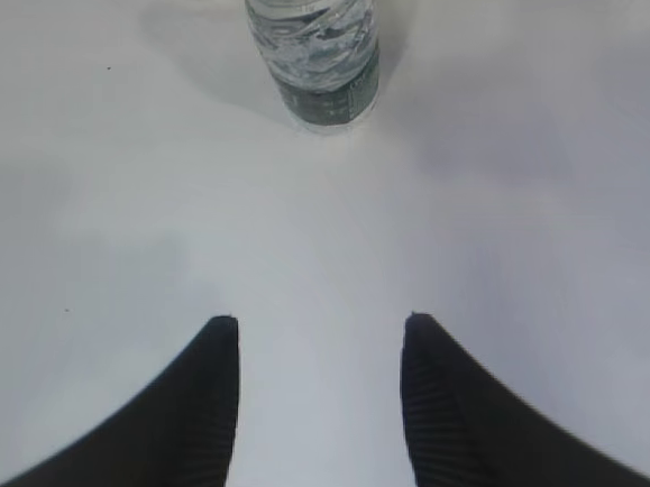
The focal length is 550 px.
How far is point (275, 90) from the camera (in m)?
0.36
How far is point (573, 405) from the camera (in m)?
0.30
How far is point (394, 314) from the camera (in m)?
0.32
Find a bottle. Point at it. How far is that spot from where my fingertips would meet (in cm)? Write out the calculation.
Where the fingertips would meet: at (320, 355), depth ≈ 12.0 cm
Bottle: at (310, 6), depth ≈ 21.5 cm
Forward = object depth - fingertip depth = 21.5 - 12.0 = 9.5 cm
Right of the fingertips ≈ -0.2 cm
Down from the fingertips ≈ -11.1 cm
Straight-line distance = sqrt(forward^2 + right^2 + down^2) = sqrt(9.5^2 + (-0.2)^2 + (-11.1)^2) = 14.6 cm
